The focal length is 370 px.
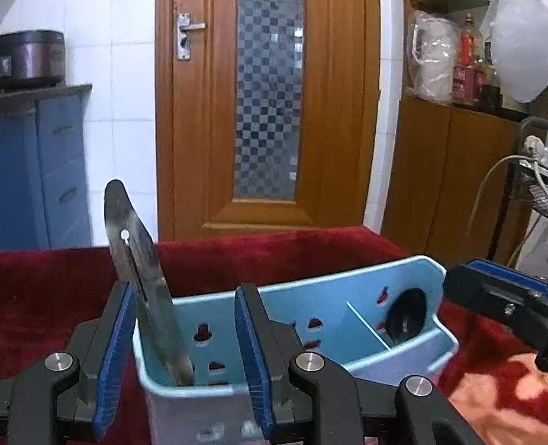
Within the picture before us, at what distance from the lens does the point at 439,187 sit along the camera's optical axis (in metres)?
1.029

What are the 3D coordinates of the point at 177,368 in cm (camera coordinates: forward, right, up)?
(16.2, -4.3, -7.1)

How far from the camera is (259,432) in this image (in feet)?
0.481

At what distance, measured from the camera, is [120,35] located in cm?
114.0

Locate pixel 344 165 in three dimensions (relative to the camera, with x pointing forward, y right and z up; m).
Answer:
(1.453, 0.289, 0.224)

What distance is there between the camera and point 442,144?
100.4 centimetres

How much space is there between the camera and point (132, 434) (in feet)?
0.679

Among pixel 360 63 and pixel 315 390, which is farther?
pixel 360 63

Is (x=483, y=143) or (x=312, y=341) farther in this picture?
(x=483, y=143)

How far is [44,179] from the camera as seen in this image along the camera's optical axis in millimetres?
939

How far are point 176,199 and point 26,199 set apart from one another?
651mm

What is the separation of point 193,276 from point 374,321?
0.224 meters

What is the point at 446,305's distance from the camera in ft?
1.188

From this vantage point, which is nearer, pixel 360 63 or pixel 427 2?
pixel 427 2

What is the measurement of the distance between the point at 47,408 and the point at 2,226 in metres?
0.897

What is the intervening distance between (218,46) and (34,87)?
0.678m

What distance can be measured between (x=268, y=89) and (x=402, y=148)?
54.4 centimetres

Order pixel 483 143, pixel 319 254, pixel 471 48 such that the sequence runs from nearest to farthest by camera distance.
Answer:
1. pixel 319 254
2. pixel 483 143
3. pixel 471 48

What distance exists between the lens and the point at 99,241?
4.735ft

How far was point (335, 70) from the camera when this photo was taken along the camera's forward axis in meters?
1.308

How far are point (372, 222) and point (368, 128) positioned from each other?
401 mm

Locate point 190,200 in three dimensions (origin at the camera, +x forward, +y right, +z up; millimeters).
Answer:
(1427, -333, 86)

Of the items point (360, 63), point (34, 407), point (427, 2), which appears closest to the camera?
point (34, 407)
